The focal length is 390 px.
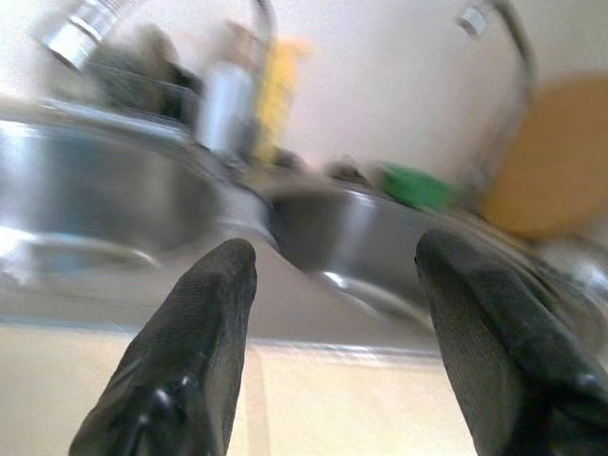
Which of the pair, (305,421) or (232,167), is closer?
(305,421)

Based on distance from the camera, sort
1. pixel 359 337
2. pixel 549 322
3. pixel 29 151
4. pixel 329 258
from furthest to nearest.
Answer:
pixel 329 258
pixel 29 151
pixel 359 337
pixel 549 322

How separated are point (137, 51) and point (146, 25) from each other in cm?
5.6

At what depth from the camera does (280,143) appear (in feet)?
2.161

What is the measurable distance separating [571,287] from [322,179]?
0.384m

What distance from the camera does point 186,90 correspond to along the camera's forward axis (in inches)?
21.36

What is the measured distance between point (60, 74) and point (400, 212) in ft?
1.759

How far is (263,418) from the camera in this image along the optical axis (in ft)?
0.569

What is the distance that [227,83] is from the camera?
0.547m

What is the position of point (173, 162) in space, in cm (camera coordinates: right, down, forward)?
(-17.5, -7.9, 51.7)

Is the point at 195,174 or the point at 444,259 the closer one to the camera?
the point at 444,259

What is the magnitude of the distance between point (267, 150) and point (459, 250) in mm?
555

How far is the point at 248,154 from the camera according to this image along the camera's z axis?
53.8cm

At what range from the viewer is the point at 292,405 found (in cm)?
18.5

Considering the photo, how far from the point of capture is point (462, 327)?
0.075 meters

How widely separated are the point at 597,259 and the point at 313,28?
1.675ft

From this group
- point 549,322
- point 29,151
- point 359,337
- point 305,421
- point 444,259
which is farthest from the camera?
point 29,151

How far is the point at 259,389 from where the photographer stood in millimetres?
189

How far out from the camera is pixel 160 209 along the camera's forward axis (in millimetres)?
521

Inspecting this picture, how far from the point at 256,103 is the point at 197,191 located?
167mm

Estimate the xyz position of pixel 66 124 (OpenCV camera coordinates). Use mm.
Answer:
(-311, -127, 505)

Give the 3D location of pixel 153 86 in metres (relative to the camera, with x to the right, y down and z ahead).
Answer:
(-0.205, -0.184, 0.523)

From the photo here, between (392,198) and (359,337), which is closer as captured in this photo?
(359,337)
